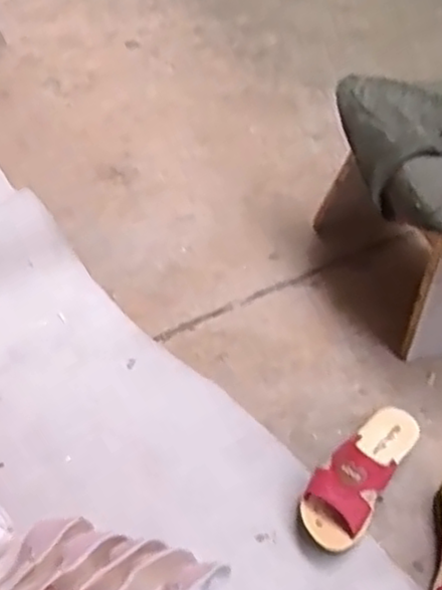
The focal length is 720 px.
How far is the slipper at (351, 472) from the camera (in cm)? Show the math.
Opposite edges: (398, 408), (318, 548)
True span parallel to the image plane ≈ 20.8 cm
Span in the image = √((398 - 318)² + (548 - 408)²) = 161 px
Distance = focal length · true span / span in the image = 720 · 20.8 / 161 = 93.0 cm
